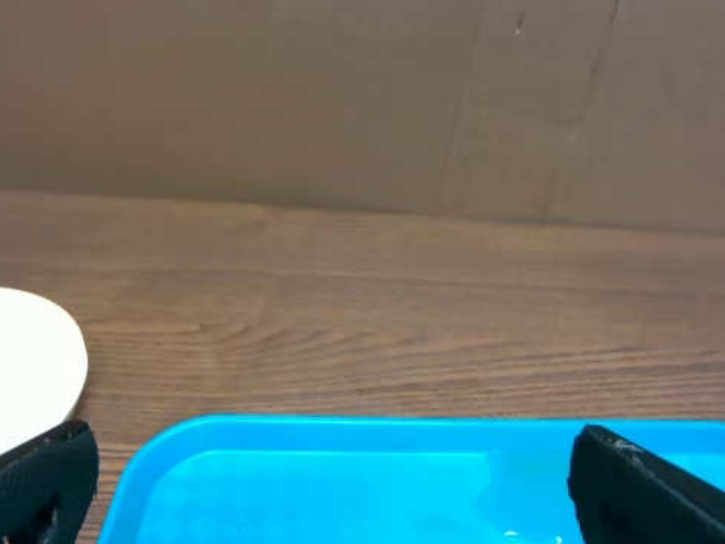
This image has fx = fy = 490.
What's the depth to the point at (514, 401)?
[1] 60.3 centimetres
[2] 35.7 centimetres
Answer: 2
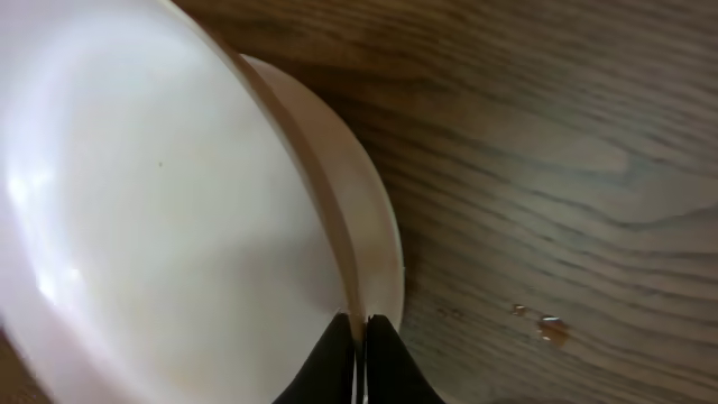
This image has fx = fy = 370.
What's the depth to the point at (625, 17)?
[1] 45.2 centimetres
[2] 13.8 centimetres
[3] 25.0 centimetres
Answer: 2
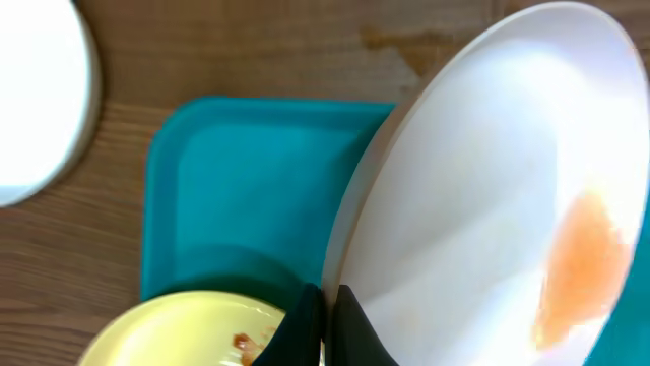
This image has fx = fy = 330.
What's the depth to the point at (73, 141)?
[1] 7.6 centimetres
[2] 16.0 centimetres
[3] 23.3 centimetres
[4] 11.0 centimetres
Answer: 3
